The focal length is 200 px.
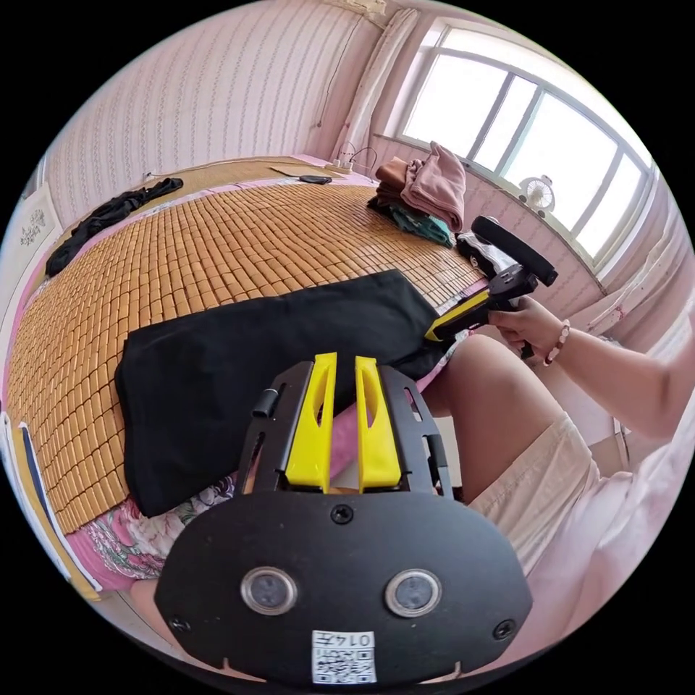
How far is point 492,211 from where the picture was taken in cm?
109.7

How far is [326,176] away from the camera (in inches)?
36.89

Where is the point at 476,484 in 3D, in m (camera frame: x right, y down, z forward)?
(0.189, 0.195, 0.234)

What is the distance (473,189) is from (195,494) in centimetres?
208.7

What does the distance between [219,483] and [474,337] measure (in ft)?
1.693

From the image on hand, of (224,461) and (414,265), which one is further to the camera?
(414,265)

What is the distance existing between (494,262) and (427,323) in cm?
52.3

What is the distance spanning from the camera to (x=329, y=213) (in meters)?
0.600

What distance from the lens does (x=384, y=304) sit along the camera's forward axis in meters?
0.386

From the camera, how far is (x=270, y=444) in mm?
69

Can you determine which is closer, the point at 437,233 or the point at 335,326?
the point at 335,326

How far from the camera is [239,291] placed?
326mm

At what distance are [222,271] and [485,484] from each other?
591mm

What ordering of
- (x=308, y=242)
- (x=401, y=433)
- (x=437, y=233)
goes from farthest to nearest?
1. (x=437, y=233)
2. (x=308, y=242)
3. (x=401, y=433)

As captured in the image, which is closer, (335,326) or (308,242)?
(335,326)

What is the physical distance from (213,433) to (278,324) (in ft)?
0.591

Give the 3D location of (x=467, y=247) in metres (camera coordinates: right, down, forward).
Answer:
(0.469, -0.427, 0.673)

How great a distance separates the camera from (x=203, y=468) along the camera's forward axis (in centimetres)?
16.9

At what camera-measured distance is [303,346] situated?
0.291 metres

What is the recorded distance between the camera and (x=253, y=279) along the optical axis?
35.3cm

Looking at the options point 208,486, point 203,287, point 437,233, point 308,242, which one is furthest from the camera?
point 437,233

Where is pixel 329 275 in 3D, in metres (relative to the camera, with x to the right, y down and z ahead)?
(-0.045, -0.164, 0.404)

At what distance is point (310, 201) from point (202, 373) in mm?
728
